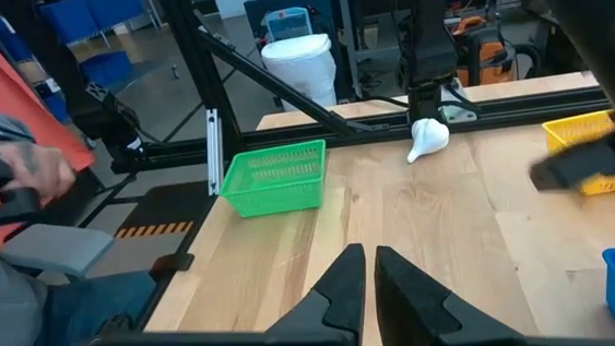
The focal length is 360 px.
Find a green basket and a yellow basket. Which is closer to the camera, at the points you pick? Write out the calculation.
Green basket: pixel (258, 169), depth: about 59.8 cm
Yellow basket: pixel (574, 130), depth: about 48.8 cm
Compare the depths: 48.8 < 59.8
Closer to the camera: yellow basket
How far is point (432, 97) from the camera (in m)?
0.583
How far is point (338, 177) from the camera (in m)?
0.579
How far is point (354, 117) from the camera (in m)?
0.740
